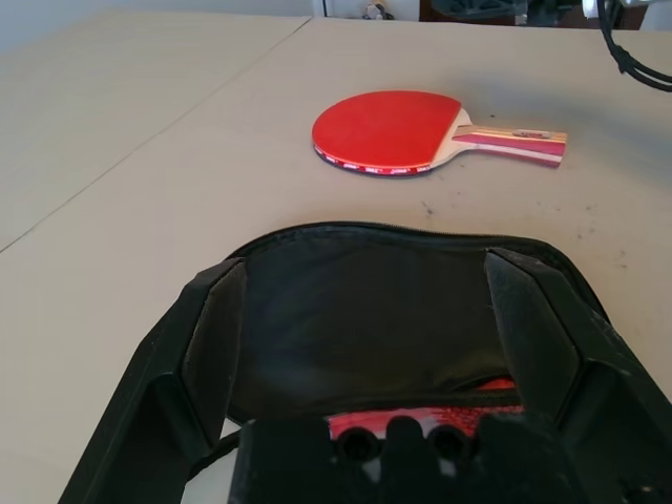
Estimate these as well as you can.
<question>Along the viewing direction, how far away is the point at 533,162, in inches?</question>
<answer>15.8 in</answer>
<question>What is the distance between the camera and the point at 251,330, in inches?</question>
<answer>11.5 in</answer>
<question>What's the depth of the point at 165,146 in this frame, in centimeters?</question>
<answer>48.9 cm</answer>
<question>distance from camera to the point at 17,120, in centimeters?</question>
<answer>57.7 cm</answer>
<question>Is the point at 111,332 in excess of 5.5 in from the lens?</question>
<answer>yep</answer>
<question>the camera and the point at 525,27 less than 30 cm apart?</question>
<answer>nope</answer>
